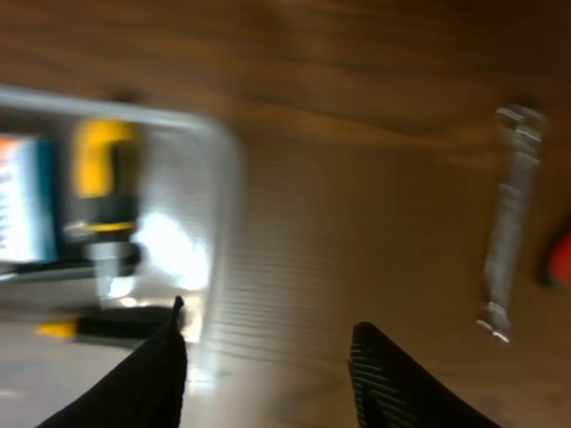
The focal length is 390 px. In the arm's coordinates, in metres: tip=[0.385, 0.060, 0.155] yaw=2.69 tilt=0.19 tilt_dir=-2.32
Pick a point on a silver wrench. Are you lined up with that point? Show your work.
Silver wrench: at (509, 220)
Spot straight below the gripper: (254, 201)
Offset right in the picture ≈ 0.178 m
Offset up in the picture ≈ -0.012 m
Picture right, in the arm's axes = (cos(yaw), sin(yaw)) = (cos(2.69), sin(2.69)) = (-0.900, 0.436)
Picture up, in the arm's axes = (-sin(yaw), cos(yaw)) = (-0.436, -0.900)
Move = offset right · picture right + offset up · picture up = 0.178 · (-0.900, 0.436) + (-0.012) · (-0.436, -0.900) = (-0.155, 0.088) m
Goal = tip + move = (0.385, 0.060) + (-0.155, 0.088) = (0.230, 0.148) m
Length of the move = √((-0.155)² + 0.088²) = 0.178 m
Lined up (within 0.02 m)? 0.178 ≥ 0.02, so no
